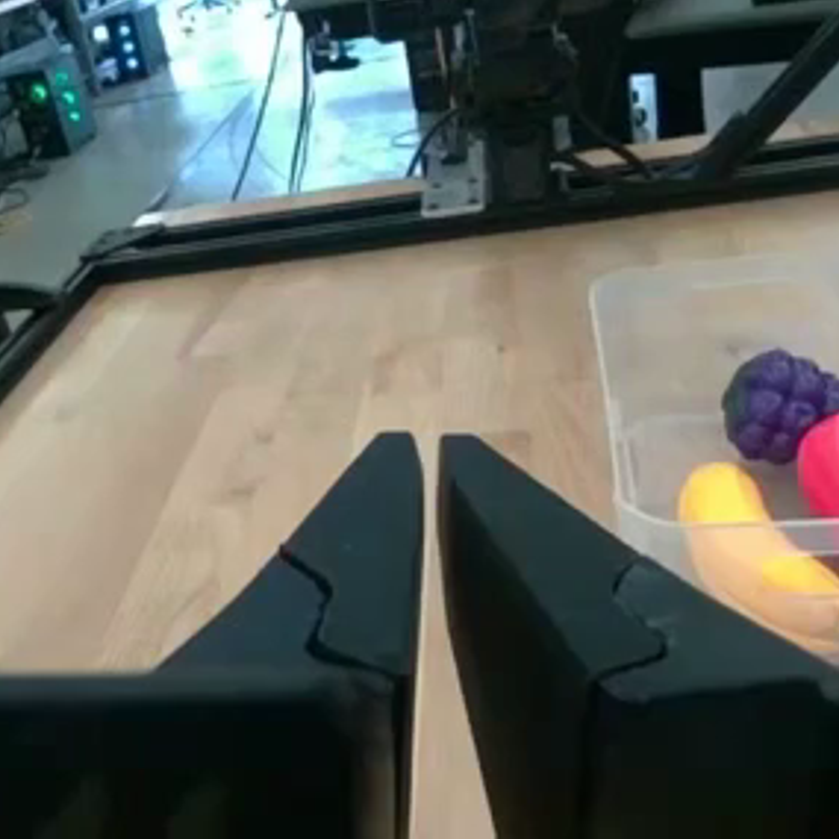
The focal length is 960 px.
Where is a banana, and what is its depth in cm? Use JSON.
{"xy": [772, 584], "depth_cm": 30.2}
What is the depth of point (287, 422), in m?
0.544
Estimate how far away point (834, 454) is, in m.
0.351
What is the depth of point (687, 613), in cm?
6.6
